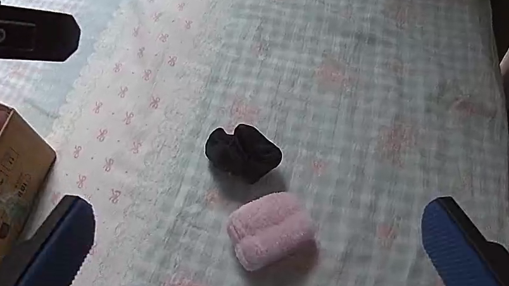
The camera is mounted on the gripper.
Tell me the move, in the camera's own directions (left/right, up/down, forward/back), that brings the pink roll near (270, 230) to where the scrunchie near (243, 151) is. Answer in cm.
left 2.3, then up 5.9, then forward 5.0

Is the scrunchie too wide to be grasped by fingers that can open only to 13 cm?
no

